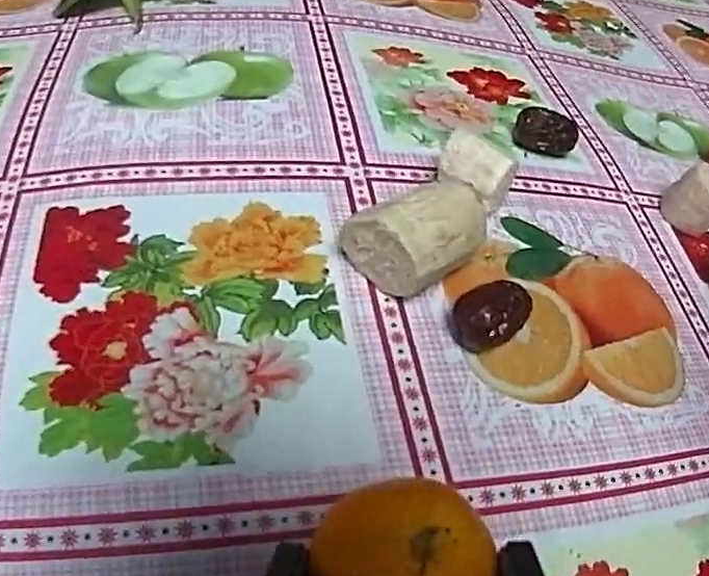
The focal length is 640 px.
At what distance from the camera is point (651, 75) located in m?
0.36

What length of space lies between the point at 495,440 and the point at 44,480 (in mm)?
118

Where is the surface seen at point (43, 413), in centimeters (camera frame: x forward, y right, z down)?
(14.6, -8.0, 2.9)

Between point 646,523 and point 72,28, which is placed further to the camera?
point 72,28

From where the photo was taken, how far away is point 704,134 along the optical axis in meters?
0.32

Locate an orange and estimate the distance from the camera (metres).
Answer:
(404,570), 0.097 metres

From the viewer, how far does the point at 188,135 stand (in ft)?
0.74

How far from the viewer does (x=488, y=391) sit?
177 millimetres

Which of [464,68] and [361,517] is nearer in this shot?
[361,517]

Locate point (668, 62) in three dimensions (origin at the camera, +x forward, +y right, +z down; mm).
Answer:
(376, 206, -160)

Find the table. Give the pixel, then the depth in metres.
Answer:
(202, 450), 0.148 metres

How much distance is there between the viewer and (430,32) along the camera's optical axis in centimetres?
32.1

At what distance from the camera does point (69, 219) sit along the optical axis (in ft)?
0.62

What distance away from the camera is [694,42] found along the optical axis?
0.41 metres

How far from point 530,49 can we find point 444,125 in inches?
4.76

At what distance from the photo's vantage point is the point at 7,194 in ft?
0.64

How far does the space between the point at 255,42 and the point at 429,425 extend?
0.20 meters

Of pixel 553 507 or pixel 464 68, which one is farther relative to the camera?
pixel 464 68
